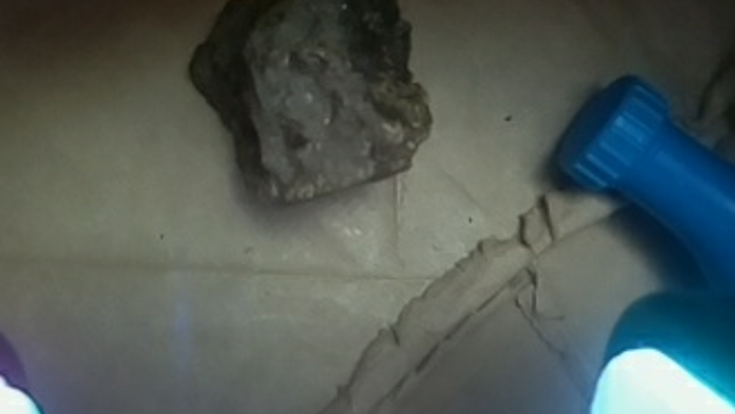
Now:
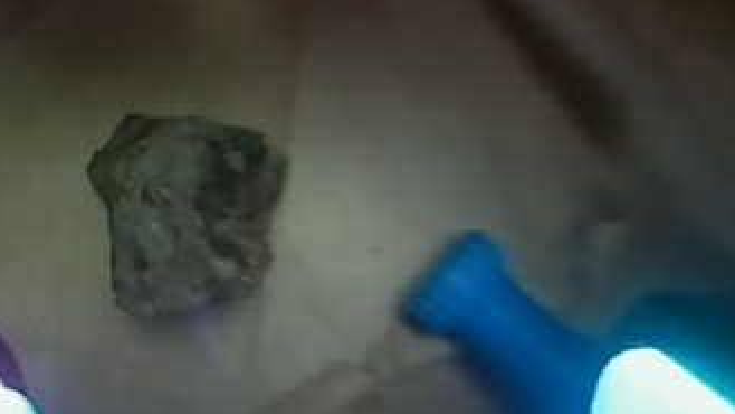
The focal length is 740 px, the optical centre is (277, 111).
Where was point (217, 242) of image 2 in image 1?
[380, 106]
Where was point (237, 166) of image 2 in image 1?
[377, 28]
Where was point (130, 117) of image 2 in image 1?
[232, 3]
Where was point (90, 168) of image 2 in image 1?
[192, 67]
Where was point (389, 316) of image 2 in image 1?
[537, 183]
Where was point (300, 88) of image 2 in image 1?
out of view
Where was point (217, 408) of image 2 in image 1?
[366, 305]
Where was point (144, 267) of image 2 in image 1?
[299, 145]
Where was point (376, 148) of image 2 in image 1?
[496, 8]
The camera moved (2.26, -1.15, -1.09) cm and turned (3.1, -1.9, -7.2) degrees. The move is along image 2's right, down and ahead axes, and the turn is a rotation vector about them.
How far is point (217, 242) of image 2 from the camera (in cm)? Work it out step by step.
In image 1: (380, 106)
Lens distortion: small
Corrected for the turn = (380, 106) rotated by (-3.1, 1.9, 7.2) degrees = (403, 161)
Shift in x = 403 - 217 = 186 px
Pixels from centre = 403 - 277 = 126 px
Depth = (focal length · move right - pixels from centre · move ahead) / shift = (740 · 2.26 - 126 · (-1.09)) / 186 = (1672.4 - (-137.34)) / 186 = 1809.74 / 186 = 9.7 cm
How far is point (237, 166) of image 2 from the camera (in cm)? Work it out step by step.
In image 1: (377, 28)
Lens distortion: small
Corrected for the turn = (377, 28) rotated by (-3.1, 1.9, 7.2) degrees = (409, 83)
Shift in x = 409 - 237 = 172 px
Pixels from centre = 409 - 277 = 132 px
Depth = (focal length · move right - pixels from centre · move ahead) / shift = (740 · 2.26 - 132 · (-1.09)) / 172 = (1672.4 - (-143.88)) / 172 = 1816.28 / 172 = 10.6 cm
